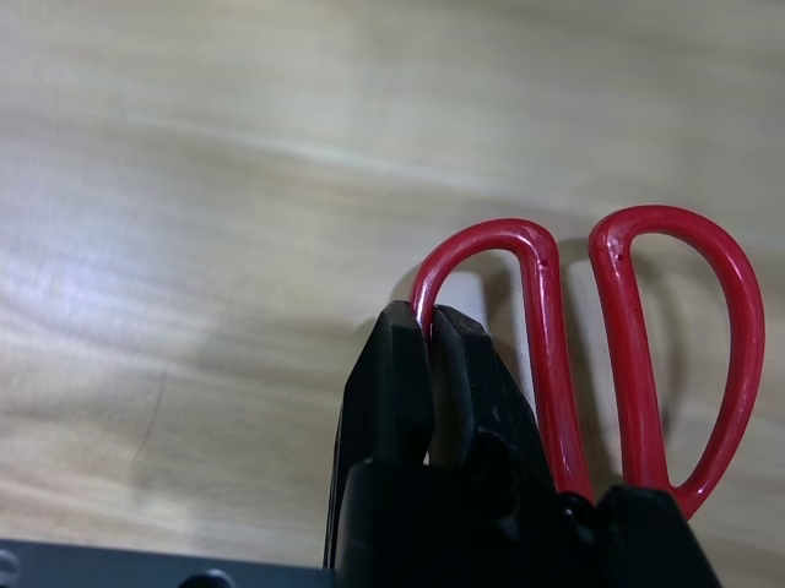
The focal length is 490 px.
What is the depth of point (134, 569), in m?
0.056
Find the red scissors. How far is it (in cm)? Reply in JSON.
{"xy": [644, 466], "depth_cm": 11.1}
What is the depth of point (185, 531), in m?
0.146
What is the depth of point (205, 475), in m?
0.149
